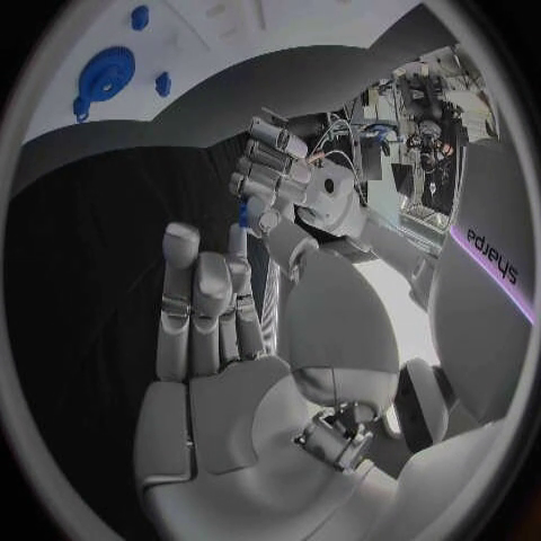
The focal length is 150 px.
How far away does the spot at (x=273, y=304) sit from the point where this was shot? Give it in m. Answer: It's roughly 2.284m from the lens.
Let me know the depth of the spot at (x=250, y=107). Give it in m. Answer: That's 0.324m.
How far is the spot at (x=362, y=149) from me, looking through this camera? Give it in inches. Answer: Its depth is about 37.4in.
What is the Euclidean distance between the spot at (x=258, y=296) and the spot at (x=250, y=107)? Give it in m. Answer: Roughly 1.989m in a straight line.
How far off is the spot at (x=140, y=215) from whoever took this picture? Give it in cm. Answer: It's 54.0cm away.
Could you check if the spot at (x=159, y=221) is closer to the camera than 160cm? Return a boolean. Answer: True
